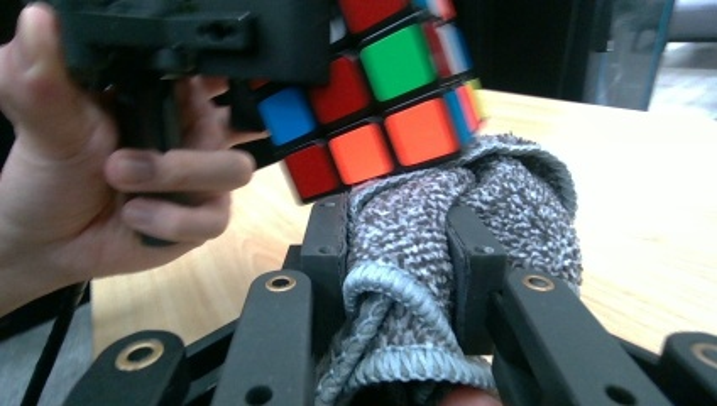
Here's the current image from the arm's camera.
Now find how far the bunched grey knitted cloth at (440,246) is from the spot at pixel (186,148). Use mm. about 145mm
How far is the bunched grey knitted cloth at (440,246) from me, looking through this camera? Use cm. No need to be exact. about 8cm
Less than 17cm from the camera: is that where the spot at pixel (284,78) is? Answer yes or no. yes
